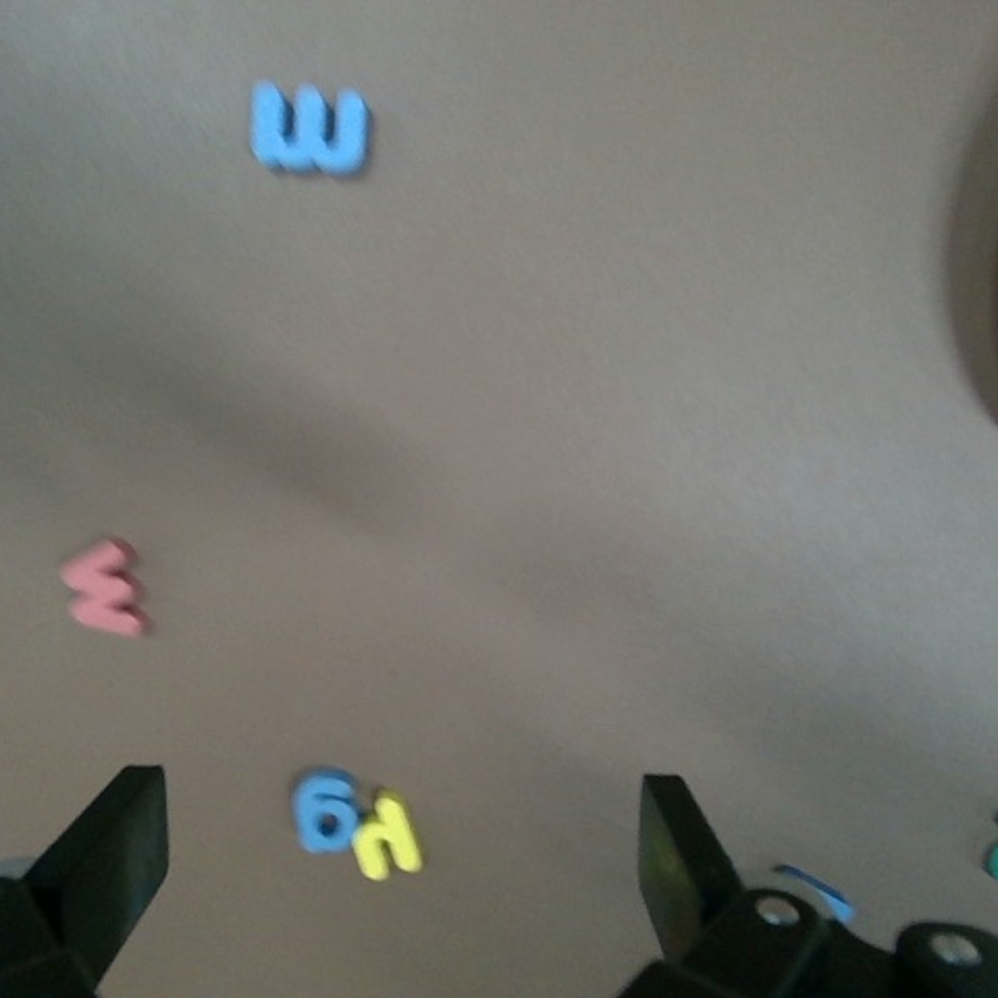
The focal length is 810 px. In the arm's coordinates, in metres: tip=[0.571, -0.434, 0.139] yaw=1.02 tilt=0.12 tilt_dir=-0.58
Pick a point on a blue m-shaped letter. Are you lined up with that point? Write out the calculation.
Blue m-shaped letter: pixel (308, 136)
Spot straight below the gripper: (429, 593)
Gap right in the picture ≈ -0.034 m
Gap up in the picture ≈ 0.161 m
Picture right, in the arm's axes = (cos(yaw), sin(yaw)) = (cos(1.02), sin(1.02)) = (0.523, 0.852)
Picture up, in the arm's axes = (-sin(yaw), cos(yaw)) = (-0.852, 0.523)
Move = gap right × picture right + gap up × picture up = -0.034 × (0.523, 0.852) + 0.161 × (-0.852, 0.523) = (-0.155, 0.055) m
Target = tip + move = (0.571, -0.434) + (-0.155, 0.055) = (0.416, -0.379) m
Distance to move = √((-0.155)² + 0.055²) = 0.164 m
Lined up (within 0.02 m)? 0.164 ≥ 0.02, so no
